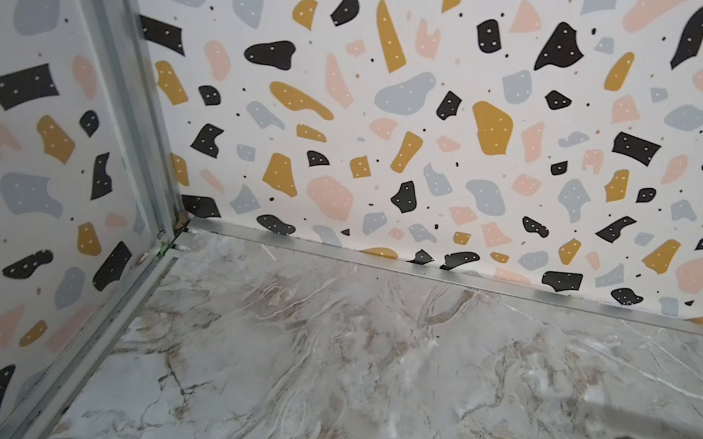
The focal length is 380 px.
camera to the surface at (21, 317) distance pls
Tell me briefly. -> It's roughly 38.3 cm from the lens.
I want to know how far the surface at (456, 282) is from the camera. Tell me briefly. -> About 47.5 cm from the camera.
Estimate the camera's range to the surface at (348, 117). Tell me briefly. -> Looks like 42.3 cm.
Straight-line distance, the surface at (21, 317) to the surface at (456, 282)? Tell me briefly. -> 42.5 cm
Range to the surface at (609, 64)? Tell me briefly. -> 33.5 cm, roughly.
From the surface at (419, 88), how far is the surface at (609, 64)? Tell me briefly. -> Around 18.3 cm.
